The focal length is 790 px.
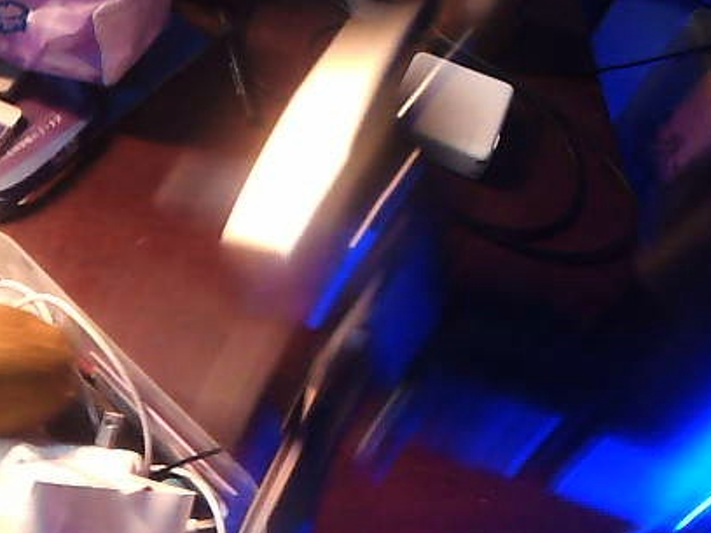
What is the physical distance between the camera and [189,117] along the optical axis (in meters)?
0.56

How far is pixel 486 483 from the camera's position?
1.514 ft

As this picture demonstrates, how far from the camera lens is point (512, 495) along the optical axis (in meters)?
0.46

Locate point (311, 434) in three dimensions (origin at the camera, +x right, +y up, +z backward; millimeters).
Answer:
(-12, -47, -225)

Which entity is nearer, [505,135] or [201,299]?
[201,299]

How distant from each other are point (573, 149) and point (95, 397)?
15.74 inches

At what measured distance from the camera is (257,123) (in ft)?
1.86

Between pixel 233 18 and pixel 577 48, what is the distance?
0.28m

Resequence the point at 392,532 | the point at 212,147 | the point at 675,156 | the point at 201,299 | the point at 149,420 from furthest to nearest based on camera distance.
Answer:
1. the point at 675,156
2. the point at 212,147
3. the point at 201,299
4. the point at 392,532
5. the point at 149,420

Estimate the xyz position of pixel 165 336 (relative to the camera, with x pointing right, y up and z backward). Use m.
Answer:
(-0.114, -0.042, -0.467)

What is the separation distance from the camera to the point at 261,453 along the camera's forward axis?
1.455 ft

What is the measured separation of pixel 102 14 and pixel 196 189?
0.412ft

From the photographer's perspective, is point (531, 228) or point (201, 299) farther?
point (531, 228)

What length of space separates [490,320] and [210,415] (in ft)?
0.81

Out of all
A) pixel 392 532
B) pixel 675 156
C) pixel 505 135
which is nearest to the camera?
pixel 392 532

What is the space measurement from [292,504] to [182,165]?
35.6 cm

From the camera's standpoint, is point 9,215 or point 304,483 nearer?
point 304,483

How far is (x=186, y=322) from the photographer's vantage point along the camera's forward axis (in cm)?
47.5

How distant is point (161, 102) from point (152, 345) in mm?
193

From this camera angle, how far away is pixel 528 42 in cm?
66.1

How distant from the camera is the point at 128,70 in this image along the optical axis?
0.56 metres

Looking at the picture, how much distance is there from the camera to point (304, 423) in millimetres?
226

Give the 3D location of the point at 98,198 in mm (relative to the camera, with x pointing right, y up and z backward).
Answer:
(-168, 45, -508)
